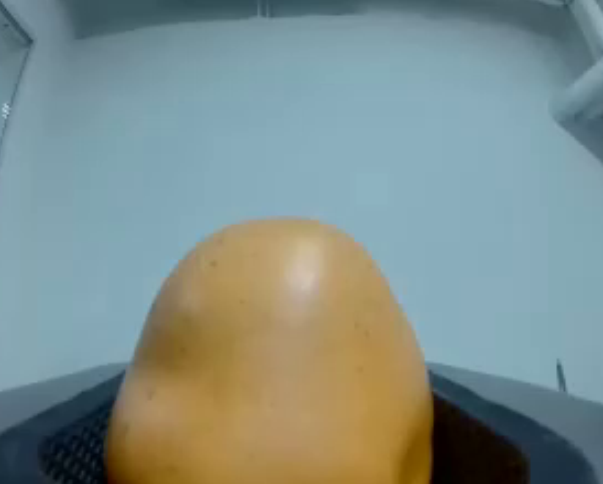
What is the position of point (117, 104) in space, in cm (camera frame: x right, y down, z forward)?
(-93.9, -68.8, 145.7)

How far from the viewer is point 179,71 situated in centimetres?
150.4

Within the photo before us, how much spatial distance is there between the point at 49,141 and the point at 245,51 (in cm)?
114.3

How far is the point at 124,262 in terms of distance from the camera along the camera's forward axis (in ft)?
4.329

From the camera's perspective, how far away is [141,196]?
137.6cm

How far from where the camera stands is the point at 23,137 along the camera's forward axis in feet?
4.035

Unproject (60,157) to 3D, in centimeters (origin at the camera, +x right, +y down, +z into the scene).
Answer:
(-120.9, -40.1, 139.2)

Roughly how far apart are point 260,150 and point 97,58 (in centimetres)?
114.6

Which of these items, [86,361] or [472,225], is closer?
[86,361]

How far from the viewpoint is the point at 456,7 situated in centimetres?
166.5

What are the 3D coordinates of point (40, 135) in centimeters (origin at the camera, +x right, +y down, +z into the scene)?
(-134.8, -52.3, 137.1)

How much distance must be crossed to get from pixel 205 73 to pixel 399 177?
1089mm

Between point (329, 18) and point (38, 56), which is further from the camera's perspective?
point (329, 18)

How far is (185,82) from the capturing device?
1494 mm

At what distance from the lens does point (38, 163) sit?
1.378 meters

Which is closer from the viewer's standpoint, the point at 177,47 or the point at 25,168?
the point at 25,168

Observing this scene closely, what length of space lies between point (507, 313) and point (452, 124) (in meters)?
0.935

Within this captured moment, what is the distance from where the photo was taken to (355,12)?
5.308ft

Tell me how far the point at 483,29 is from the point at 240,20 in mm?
1462

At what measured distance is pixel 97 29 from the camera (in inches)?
60.65

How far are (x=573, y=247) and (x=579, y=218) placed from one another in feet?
0.553
